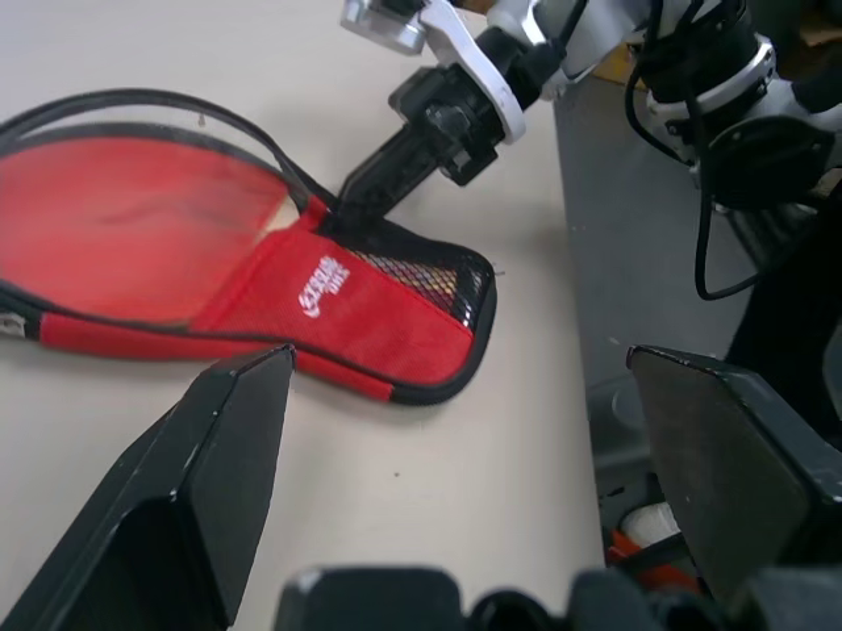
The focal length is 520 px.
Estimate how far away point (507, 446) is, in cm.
23.3
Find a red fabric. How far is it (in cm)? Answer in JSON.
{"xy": [375, 322], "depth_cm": 23.8}
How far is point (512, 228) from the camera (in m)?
0.35
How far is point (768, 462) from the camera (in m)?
0.07
